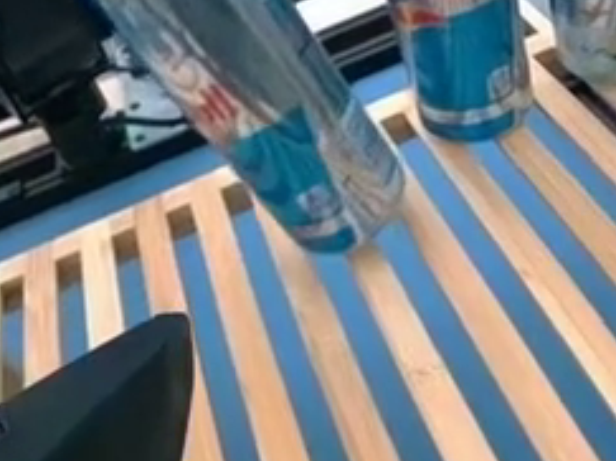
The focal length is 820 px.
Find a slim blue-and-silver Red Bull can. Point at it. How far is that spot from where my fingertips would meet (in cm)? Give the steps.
Where the fingertips would meet: at (486, 353), depth ≈ 10.9 cm
Slim blue-and-silver Red Bull can: at (242, 102), depth ≈ 27.5 cm
Forward = object depth - fingertip depth = 27.5 - 10.9 = 16.6 cm
Right of the fingertips ≈ -6.6 cm
Down from the fingertips ≈ -5.6 cm
Distance = sqrt(forward^2 + right^2 + down^2) = sqrt(16.6^2 + (-6.6)^2 + (-5.6)^2) = 18.7 cm
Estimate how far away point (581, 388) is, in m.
0.28
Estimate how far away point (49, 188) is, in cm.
68.1
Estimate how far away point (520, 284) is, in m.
0.30
